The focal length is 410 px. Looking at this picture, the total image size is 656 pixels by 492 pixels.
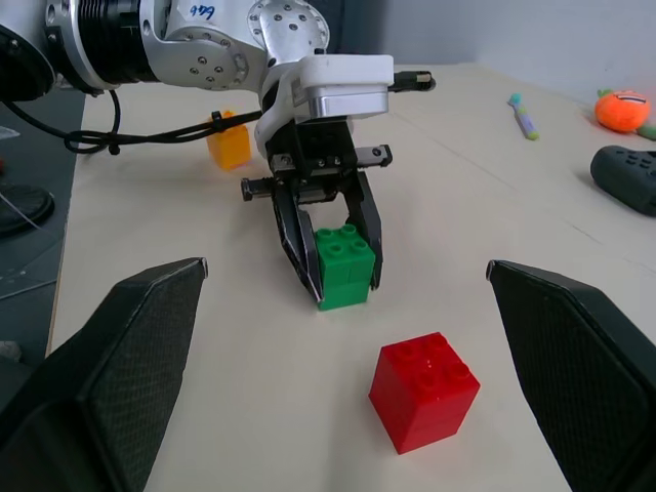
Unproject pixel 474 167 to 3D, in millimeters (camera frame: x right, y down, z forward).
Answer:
(162, -80, 430)

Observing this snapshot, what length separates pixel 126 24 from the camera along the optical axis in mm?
250

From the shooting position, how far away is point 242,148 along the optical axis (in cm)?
36.8

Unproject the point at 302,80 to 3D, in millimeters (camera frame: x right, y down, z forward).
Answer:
(-8, -70, 175)

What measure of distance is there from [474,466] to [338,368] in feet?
0.239

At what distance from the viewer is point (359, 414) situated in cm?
18.5

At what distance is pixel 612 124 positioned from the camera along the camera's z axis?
0.601 m

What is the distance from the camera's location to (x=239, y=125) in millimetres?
357

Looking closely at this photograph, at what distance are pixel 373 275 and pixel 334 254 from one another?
0.107ft

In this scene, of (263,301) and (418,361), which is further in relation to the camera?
(263,301)

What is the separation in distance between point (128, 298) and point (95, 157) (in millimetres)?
361

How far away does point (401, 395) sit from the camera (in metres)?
0.160

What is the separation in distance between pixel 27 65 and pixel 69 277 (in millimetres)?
135

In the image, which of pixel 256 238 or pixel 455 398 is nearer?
pixel 455 398

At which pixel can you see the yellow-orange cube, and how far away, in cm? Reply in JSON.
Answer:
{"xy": [227, 139], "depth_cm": 35.6}

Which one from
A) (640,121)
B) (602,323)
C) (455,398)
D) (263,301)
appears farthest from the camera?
(640,121)

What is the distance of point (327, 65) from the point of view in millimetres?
170

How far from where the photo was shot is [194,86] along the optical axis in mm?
281
